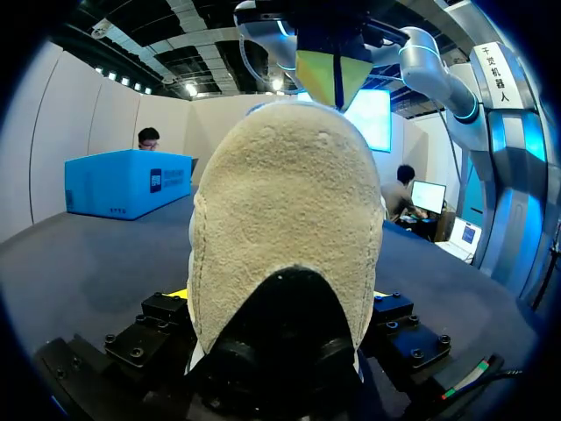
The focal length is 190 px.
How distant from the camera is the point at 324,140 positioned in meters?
0.05

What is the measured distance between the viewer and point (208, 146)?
2285mm

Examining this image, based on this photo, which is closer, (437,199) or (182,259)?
(182,259)

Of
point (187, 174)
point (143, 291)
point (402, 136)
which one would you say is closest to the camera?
point (143, 291)

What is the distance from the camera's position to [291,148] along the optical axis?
54 millimetres

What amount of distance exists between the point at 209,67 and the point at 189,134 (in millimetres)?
2318

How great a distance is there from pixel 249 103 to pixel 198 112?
0.77 m

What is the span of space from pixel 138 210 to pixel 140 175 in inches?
2.86

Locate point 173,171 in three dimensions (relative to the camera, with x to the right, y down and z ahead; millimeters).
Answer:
(-304, -125, 462)

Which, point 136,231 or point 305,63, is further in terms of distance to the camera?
point 136,231

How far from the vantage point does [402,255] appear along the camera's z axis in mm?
249

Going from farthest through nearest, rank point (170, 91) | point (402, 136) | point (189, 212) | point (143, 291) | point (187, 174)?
1. point (170, 91)
2. point (402, 136)
3. point (187, 174)
4. point (189, 212)
5. point (143, 291)

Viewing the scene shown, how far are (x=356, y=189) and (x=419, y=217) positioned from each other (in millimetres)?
2395

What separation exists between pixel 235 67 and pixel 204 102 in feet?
7.34

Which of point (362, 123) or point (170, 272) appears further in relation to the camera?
point (362, 123)

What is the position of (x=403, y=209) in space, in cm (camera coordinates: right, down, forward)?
(142.2, -6.3, 176.7)

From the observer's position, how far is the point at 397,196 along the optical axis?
169.9 cm

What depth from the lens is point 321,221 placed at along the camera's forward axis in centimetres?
5.4

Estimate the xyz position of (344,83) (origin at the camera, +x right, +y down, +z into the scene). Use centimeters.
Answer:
(3.4, -6.9, 7.5)

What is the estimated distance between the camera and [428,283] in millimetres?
164

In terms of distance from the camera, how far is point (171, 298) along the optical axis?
7.1 centimetres

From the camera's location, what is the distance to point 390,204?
1719 millimetres

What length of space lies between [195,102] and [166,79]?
2964mm
